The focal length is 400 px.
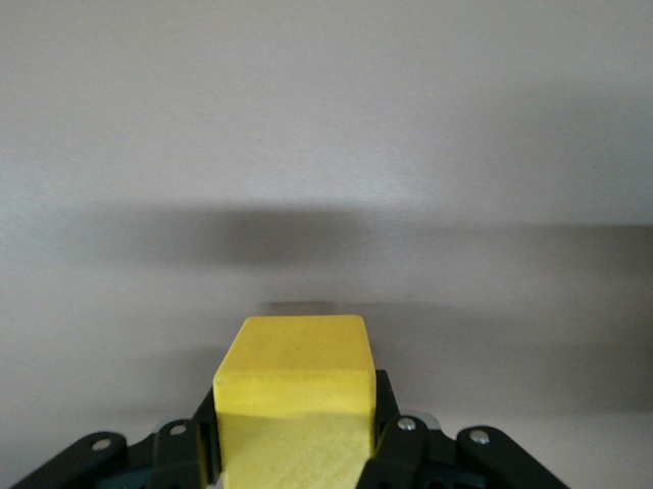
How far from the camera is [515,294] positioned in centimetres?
20.1

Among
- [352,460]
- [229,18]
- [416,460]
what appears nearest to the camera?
[416,460]

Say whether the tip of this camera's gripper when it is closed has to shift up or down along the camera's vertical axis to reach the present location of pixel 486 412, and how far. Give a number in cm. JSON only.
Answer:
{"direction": "down", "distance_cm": 2.7}

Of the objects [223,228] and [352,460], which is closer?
[352,460]

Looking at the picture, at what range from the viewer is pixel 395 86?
196mm

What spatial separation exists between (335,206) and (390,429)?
0.369 ft

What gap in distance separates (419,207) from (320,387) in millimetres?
111

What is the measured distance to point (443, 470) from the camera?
10.3cm

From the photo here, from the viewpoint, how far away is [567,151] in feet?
0.651

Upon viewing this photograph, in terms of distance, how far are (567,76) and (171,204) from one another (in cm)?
20.8

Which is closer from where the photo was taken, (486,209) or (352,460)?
(352,460)

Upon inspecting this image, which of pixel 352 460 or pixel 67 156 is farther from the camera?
pixel 67 156

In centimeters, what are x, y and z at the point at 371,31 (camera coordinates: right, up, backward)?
(2.1, 10.7, -19.4)

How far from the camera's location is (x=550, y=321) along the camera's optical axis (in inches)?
7.96

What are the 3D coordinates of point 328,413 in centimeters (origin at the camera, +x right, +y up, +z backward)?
(0.0, -5.1, -12.1)

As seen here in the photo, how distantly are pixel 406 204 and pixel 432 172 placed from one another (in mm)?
20

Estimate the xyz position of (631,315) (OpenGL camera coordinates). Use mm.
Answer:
(157, -36, -203)

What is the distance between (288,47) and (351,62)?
3.2cm

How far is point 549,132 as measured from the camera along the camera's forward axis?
19.8 centimetres

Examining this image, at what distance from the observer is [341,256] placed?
0.651 feet

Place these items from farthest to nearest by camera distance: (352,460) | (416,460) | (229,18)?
(229,18), (352,460), (416,460)

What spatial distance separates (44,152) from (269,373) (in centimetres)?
16.7

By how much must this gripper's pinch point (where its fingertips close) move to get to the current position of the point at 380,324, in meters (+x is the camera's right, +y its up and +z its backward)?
(0.037, 0.020, -0.037)

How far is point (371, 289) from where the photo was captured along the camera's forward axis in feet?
0.655

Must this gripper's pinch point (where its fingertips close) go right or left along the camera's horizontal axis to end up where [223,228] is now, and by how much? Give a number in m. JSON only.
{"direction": "left", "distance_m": 0.042}

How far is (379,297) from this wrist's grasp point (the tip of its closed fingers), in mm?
61

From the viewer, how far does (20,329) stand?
19.7 centimetres
